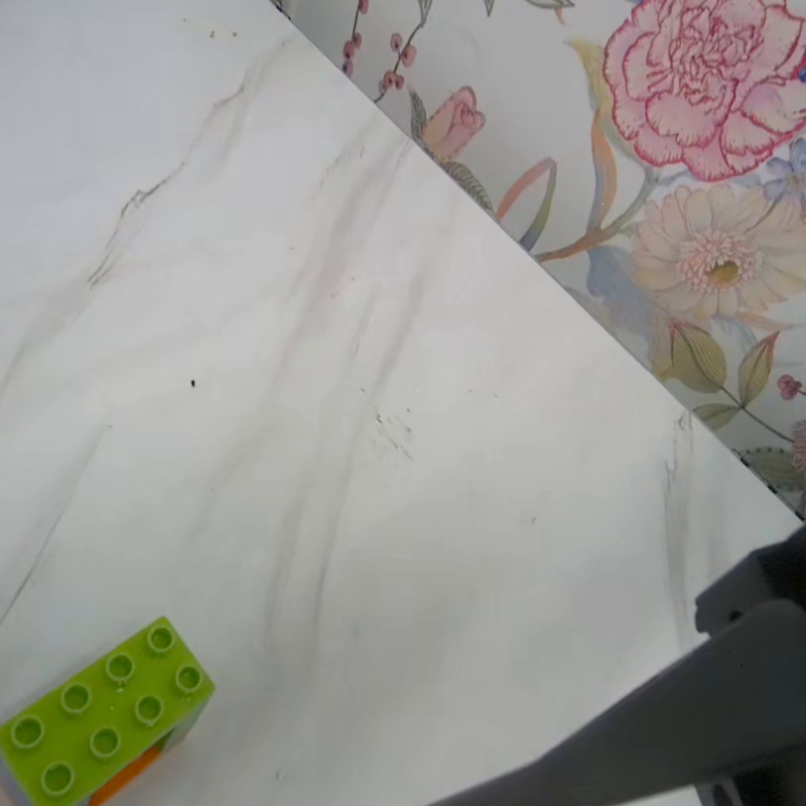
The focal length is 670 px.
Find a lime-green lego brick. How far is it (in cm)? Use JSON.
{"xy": [81, 735], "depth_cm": 21.1}
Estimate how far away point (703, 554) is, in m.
0.466
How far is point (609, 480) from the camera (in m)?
0.468
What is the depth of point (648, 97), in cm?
54.3
